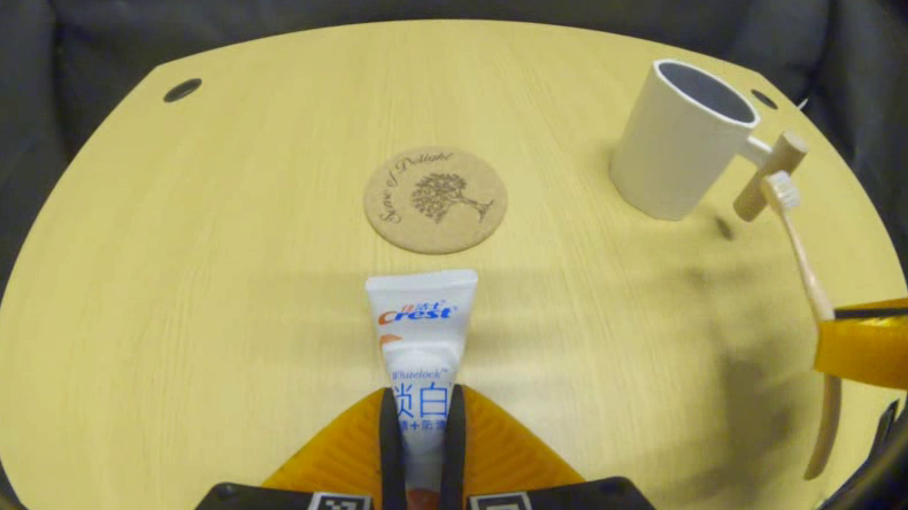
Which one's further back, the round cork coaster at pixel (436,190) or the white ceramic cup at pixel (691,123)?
I think the round cork coaster.

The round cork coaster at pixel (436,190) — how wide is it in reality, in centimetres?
9.7 centimetres

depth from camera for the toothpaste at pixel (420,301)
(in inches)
Roughly 6.3 inches from the viewpoint.

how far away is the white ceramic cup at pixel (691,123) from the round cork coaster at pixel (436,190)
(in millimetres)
Just about 178 millimetres.

